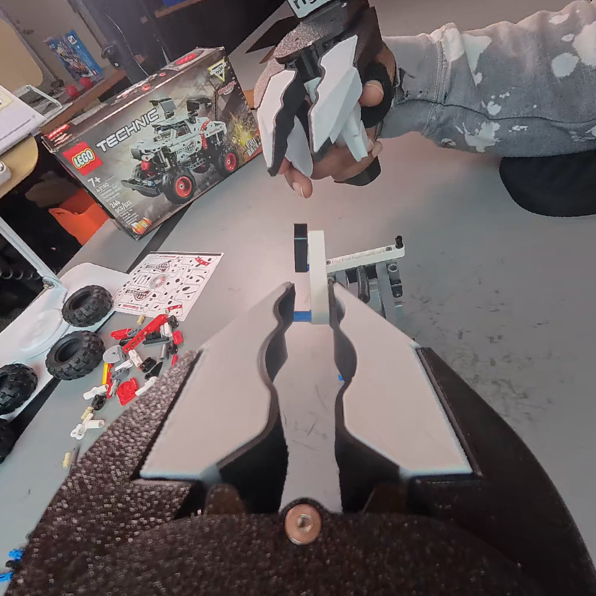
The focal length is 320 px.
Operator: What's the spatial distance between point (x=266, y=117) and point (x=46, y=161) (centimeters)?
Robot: 195.2 centimeters
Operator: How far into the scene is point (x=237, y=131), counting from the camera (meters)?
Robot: 0.524 meters
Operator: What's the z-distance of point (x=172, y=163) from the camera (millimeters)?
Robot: 488 millimeters
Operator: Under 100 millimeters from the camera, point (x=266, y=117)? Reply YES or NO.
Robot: NO
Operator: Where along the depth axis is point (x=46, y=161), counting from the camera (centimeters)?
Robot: 168.0 centimeters
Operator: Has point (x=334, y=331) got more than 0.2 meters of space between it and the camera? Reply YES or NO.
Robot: NO
